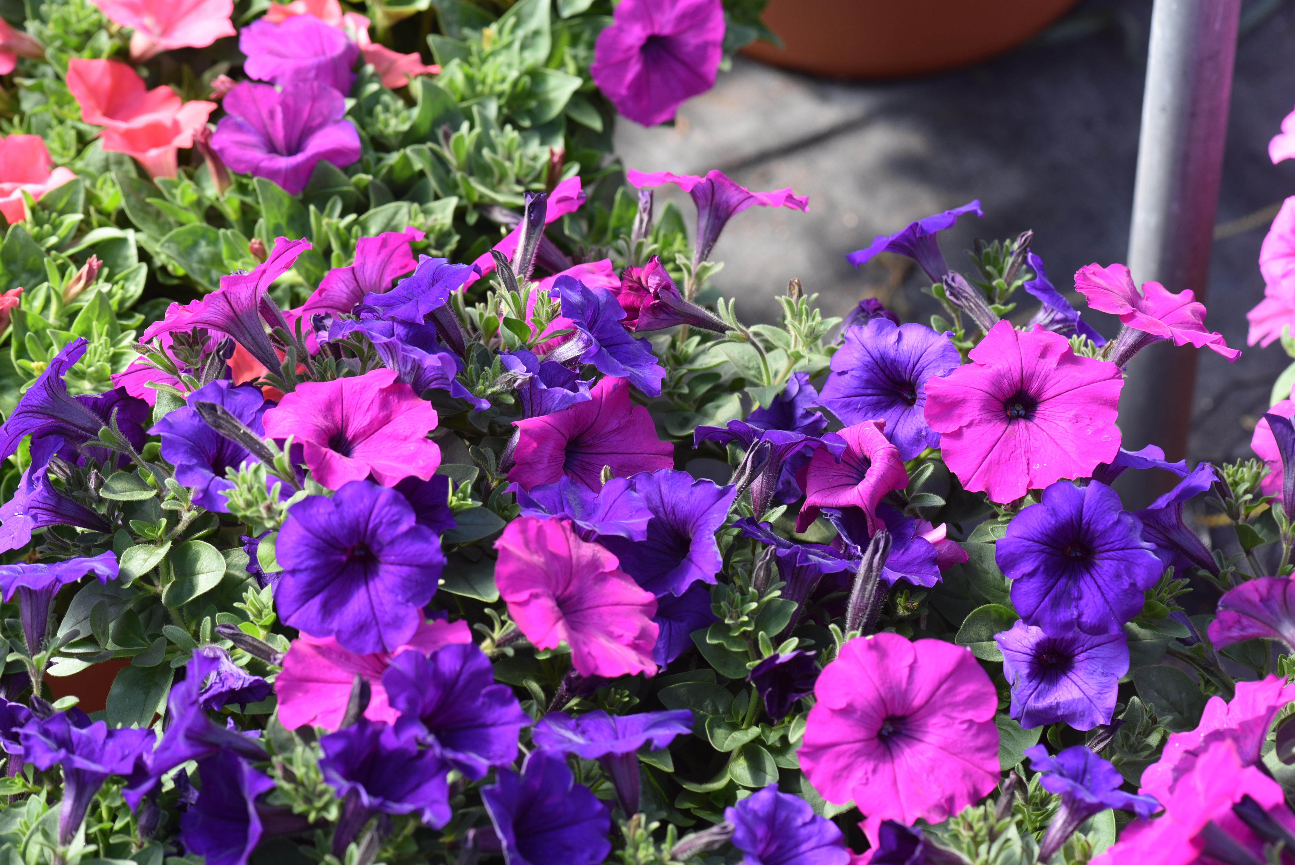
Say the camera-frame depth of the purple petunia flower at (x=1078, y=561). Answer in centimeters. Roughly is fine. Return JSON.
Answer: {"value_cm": 64}
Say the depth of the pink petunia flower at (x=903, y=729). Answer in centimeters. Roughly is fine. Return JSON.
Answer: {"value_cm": 60}
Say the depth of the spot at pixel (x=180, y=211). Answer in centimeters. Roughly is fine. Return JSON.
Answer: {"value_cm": 82}
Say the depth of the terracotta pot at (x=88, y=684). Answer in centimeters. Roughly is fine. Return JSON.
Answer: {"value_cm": 74}
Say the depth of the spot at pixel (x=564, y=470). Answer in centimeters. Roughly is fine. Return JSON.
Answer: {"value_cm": 67}
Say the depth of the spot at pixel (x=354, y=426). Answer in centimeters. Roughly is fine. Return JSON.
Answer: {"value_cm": 62}
